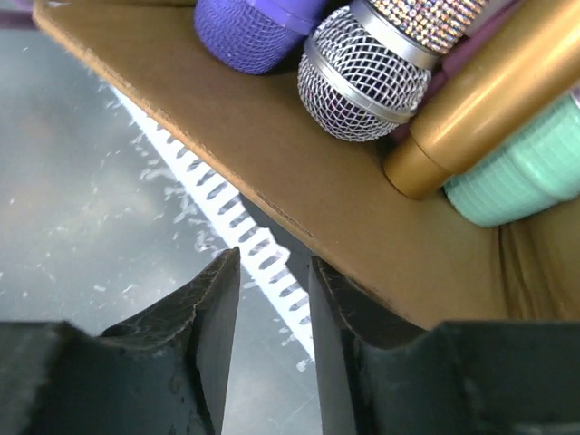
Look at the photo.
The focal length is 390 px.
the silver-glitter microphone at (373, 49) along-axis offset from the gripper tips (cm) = 5.1
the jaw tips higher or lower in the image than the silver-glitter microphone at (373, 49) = lower
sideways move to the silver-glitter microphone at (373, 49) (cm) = 3.5 right
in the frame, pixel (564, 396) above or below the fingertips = below
